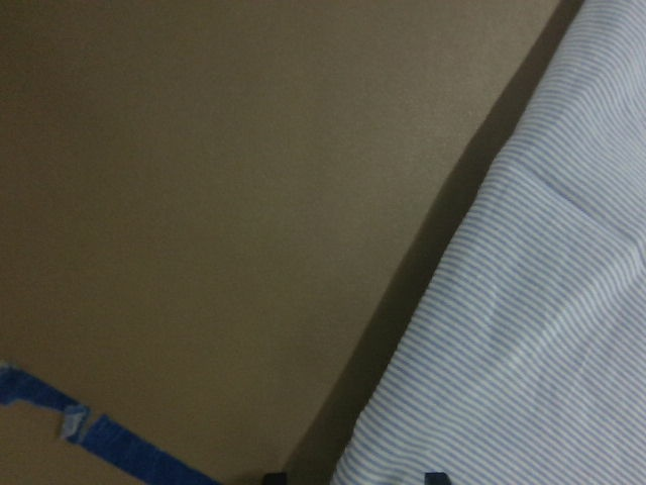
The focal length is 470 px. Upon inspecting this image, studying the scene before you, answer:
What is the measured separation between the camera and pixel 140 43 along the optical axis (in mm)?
130

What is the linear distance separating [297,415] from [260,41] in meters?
0.118

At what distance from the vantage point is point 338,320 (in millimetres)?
157

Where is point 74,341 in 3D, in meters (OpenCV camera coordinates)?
(-0.068, 0.026, 0.127)

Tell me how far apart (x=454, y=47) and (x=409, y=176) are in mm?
50

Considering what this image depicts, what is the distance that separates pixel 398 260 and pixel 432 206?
0.077 feet

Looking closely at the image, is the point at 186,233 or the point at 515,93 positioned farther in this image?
the point at 515,93

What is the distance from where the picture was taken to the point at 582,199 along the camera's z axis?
170mm

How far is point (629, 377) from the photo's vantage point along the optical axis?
0.587 ft

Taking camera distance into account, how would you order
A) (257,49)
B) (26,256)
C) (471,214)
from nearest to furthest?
(26,256), (257,49), (471,214)

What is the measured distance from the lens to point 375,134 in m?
0.158

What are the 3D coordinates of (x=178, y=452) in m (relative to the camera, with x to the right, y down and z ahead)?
(-0.043, 0.061, 0.139)

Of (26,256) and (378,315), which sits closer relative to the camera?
(26,256)

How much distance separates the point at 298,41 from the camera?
14.7 cm

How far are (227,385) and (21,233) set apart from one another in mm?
71

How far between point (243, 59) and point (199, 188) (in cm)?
4.1

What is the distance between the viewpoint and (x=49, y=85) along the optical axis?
0.122 meters

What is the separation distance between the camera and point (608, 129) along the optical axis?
0.588ft

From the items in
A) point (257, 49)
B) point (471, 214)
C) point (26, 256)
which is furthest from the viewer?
point (471, 214)

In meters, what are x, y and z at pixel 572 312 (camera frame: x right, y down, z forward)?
(0.088, 0.024, 0.165)

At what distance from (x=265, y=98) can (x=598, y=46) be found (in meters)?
0.136

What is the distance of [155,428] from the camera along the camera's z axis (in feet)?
0.448

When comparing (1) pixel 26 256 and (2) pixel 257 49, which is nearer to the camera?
(1) pixel 26 256
